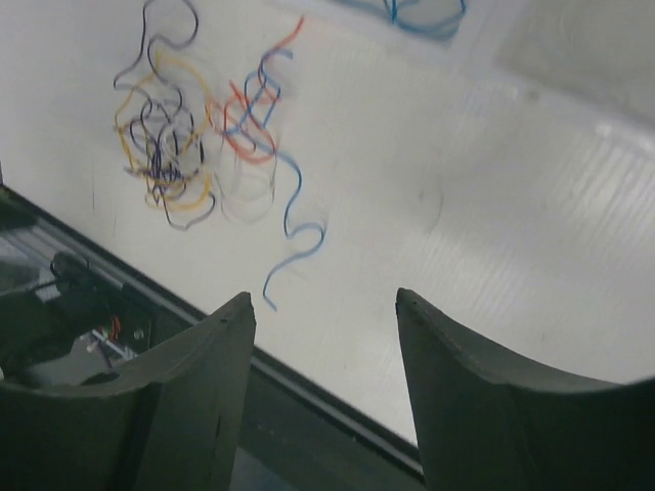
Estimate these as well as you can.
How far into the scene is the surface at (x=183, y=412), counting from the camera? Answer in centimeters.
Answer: I'd estimate 8cm.
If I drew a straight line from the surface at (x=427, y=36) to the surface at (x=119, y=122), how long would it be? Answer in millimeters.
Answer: 342mm or so.
